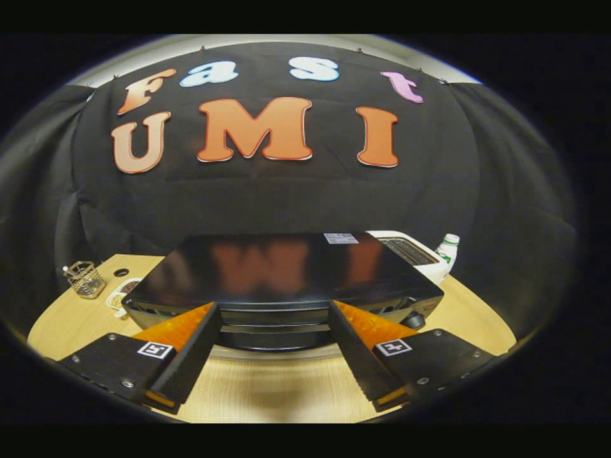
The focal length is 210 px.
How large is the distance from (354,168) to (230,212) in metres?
0.514

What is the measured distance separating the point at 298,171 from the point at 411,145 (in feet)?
1.657

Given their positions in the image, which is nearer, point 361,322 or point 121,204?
point 361,322

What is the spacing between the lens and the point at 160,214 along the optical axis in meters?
0.731

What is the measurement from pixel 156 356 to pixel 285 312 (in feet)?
0.442

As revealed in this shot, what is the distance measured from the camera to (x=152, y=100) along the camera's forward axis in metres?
0.524

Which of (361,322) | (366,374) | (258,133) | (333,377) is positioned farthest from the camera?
(258,133)

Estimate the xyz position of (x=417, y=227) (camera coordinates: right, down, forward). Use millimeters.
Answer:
(517, -14, 855)

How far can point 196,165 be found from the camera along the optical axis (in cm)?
68.3

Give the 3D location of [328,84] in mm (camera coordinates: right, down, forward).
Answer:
(117, -642, 618)

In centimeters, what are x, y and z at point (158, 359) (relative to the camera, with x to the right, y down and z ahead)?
(-5.9, 6.3, 5.3)

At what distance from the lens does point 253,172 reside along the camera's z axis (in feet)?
2.369

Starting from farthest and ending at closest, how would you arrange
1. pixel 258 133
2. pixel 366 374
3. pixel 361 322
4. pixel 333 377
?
pixel 258 133, pixel 333 377, pixel 361 322, pixel 366 374

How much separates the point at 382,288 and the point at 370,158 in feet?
2.212

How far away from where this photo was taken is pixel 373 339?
92mm

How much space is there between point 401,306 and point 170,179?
0.871m

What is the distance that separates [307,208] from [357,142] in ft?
1.170

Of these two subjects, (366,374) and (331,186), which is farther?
(331,186)

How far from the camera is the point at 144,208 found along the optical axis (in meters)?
0.711

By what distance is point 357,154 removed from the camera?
73.5 cm

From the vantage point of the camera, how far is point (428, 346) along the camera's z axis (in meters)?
0.070

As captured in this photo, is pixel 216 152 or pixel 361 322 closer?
pixel 361 322

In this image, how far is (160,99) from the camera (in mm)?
533
